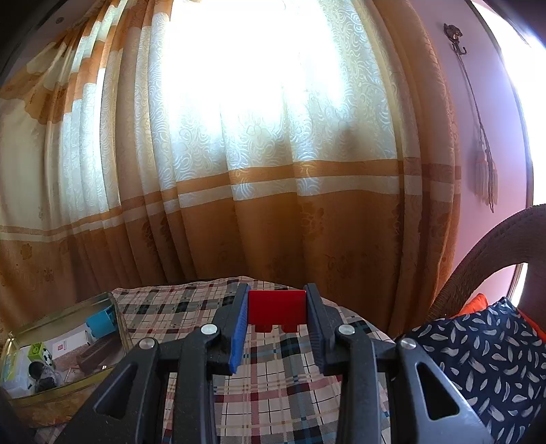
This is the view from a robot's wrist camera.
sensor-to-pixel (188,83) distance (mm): 405
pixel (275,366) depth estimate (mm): 187
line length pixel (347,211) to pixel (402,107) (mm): 250
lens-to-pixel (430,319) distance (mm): 274
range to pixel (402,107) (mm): 265
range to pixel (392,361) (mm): 62
